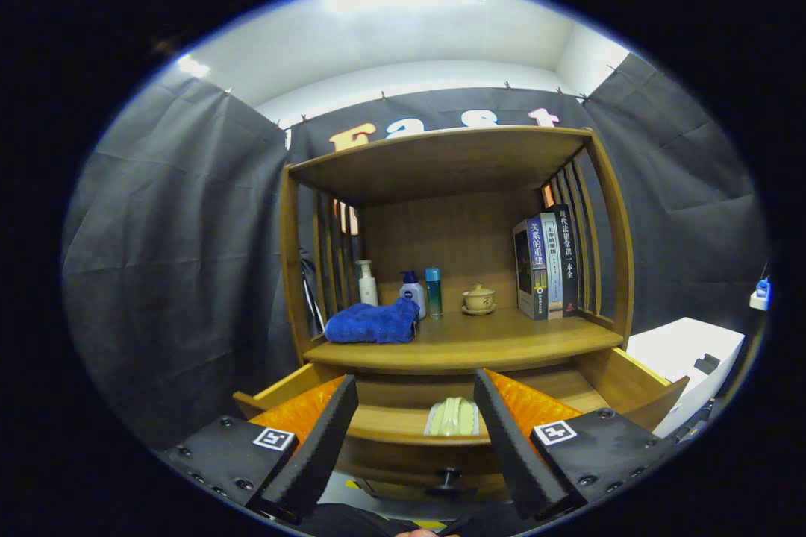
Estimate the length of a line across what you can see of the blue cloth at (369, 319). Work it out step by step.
Actual span ≈ 16.2 cm
Edge pixels: (330, 319), (416, 319)
Span in the image = 416 - 330 = 86 px
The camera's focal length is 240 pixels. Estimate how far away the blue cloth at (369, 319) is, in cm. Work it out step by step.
Depth = focal length · actual span / span in the image = 240 · 16.2 / 86 = 45.2 cm
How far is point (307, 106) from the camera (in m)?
1.180
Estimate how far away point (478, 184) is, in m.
0.557
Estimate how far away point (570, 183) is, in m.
0.398
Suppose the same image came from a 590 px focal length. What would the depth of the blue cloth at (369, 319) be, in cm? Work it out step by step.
Depth = focal length · actual span / span in the image = 590 · 16.2 / 86 = 111.1 cm
